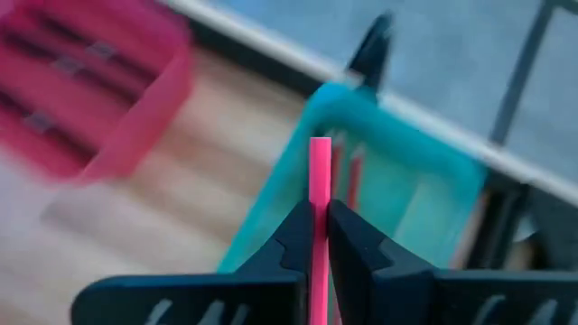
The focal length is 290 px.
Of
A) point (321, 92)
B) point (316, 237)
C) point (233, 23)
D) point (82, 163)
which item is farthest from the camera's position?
point (233, 23)

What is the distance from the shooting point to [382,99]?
26.0 cm

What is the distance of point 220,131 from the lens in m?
0.25

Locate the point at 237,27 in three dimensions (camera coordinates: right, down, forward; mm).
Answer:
(-52, -121, 261)

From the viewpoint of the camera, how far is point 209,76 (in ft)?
0.85

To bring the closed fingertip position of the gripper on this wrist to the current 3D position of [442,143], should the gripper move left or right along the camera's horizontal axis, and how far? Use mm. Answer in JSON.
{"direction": "right", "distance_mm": 95}

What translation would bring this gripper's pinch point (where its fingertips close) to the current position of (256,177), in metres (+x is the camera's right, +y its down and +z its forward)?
(-0.043, -0.006, 0.140)

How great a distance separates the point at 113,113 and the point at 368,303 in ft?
0.85

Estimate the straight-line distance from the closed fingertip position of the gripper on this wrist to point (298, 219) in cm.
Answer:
2.4

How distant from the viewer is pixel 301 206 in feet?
0.33

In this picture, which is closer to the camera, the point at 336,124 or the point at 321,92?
the point at 321,92

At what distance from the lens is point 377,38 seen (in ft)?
0.81

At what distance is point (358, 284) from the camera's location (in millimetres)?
66

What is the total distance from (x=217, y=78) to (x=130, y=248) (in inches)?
6.24

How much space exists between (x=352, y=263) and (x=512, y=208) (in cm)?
24.9

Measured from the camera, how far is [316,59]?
268 millimetres

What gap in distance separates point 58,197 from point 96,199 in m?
0.03

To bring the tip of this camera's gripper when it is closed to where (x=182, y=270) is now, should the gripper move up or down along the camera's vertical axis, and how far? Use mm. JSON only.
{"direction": "down", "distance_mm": 67}

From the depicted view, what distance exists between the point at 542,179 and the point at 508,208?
4.6cm

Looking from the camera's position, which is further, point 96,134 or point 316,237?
point 96,134

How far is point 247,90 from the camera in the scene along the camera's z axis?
0.26 metres

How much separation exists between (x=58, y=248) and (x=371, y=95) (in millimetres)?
278

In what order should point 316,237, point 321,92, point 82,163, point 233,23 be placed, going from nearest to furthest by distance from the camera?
point 316,237
point 321,92
point 82,163
point 233,23

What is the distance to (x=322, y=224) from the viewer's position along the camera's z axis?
0.321 ft

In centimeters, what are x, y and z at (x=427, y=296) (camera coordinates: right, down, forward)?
(1.8, 1.8, 3.9)

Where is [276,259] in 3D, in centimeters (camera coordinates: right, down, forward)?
(-0.4, 2.1, 6.3)
